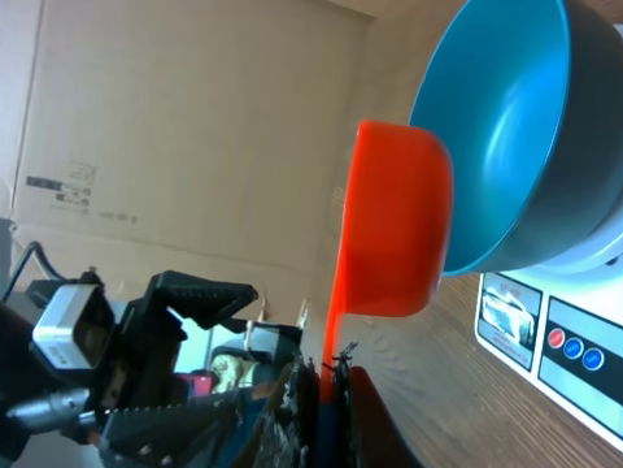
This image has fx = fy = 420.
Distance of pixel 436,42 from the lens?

54.9 centimeters

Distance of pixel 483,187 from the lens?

30.3 centimeters

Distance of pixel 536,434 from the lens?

27.3 centimeters

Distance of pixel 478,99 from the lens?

29.6 centimeters

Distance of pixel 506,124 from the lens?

29.0 centimeters

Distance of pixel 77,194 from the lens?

98.5 centimeters

